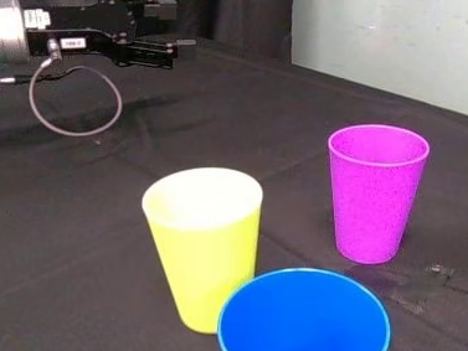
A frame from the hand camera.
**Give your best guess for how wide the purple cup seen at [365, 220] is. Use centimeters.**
~5.3 centimeters

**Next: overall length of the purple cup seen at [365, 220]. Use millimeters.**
~97 millimeters

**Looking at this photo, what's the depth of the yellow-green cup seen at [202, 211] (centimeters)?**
~29.1 centimeters

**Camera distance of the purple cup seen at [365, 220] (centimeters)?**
~31.5 centimeters

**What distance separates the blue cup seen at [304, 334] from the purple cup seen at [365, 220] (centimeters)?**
~11.6 centimeters

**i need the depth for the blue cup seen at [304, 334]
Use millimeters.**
~223 millimeters

